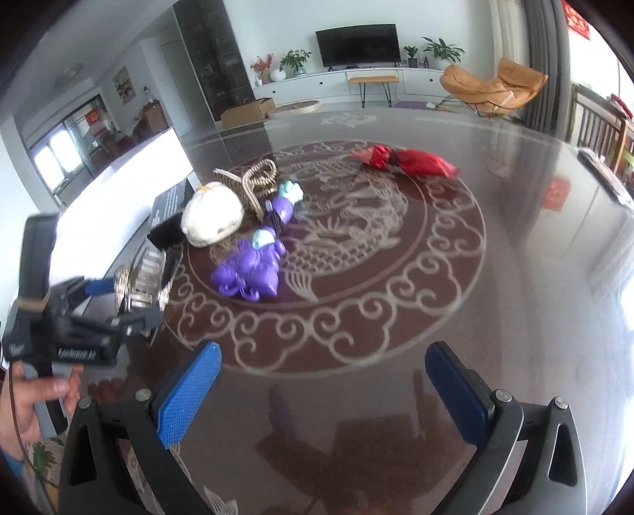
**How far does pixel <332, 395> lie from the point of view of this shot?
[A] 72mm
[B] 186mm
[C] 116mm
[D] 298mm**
[C]

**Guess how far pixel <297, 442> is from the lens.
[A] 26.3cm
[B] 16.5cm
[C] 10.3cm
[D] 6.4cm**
[C]

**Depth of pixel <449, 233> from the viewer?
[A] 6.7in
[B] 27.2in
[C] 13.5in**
[A]

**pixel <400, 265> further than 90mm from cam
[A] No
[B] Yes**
[B]

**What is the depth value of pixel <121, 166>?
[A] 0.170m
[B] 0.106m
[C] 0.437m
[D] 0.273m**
[D]

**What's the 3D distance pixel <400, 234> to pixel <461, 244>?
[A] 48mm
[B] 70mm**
[A]

